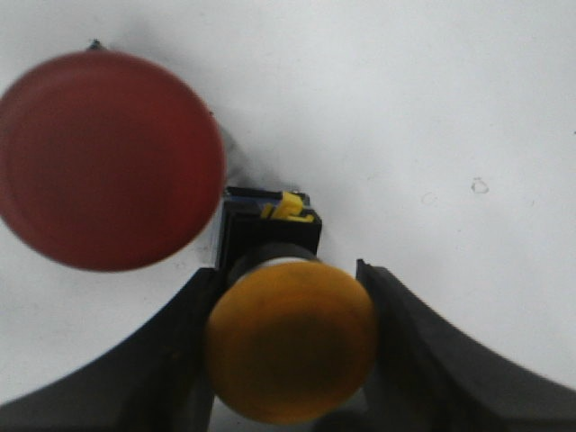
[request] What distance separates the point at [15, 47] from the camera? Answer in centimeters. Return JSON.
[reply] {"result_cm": 12.8}
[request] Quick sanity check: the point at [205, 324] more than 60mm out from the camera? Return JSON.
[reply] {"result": true}
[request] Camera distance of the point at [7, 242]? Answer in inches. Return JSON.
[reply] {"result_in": 5.7}
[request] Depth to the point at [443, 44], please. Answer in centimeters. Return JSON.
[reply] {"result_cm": 16.1}
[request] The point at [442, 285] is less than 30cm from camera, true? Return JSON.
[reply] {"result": true}
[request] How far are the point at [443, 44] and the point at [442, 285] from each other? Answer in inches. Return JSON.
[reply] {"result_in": 4.0}
